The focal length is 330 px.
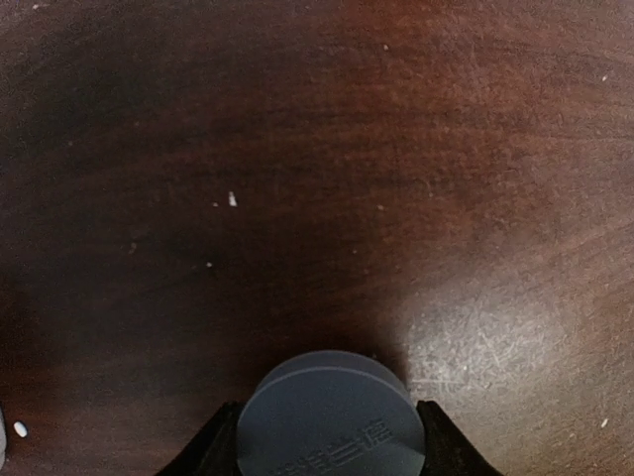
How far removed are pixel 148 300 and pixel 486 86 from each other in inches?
5.42

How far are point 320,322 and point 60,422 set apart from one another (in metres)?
0.133

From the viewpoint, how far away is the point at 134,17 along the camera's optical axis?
93 mm

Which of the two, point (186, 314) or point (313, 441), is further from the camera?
point (186, 314)

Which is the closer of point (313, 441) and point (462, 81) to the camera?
point (313, 441)

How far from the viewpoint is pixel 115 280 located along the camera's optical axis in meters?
0.101

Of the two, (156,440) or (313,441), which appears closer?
(313,441)

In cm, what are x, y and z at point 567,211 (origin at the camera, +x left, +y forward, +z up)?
(-8.9, 10.1, 1.4)

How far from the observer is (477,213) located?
101mm

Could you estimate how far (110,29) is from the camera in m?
0.093

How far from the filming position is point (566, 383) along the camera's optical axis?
4.19 inches

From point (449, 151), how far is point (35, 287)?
6.51 inches

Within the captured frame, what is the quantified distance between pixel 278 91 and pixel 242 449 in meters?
0.104

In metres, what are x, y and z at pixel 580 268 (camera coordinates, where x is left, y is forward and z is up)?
(-0.098, 0.103, -0.008)

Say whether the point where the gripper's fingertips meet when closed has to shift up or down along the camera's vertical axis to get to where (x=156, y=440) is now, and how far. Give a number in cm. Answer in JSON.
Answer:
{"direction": "down", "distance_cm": 2.3}

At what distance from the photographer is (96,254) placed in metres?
0.100

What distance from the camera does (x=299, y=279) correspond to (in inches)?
3.99

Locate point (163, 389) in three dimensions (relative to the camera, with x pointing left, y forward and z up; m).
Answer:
(0.059, 0.104, -0.051)

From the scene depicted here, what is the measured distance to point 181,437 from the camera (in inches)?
4.15

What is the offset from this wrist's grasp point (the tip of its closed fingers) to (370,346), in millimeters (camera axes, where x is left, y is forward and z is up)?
(-13, 10, 21)

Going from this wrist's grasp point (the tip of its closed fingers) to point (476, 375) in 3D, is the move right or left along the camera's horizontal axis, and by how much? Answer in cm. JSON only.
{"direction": "right", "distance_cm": 5.3}

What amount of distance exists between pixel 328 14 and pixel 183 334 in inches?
4.69

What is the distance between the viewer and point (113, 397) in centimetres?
10.4

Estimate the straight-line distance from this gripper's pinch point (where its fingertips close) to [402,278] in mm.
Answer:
50

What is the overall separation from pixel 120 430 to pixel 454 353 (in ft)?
0.439
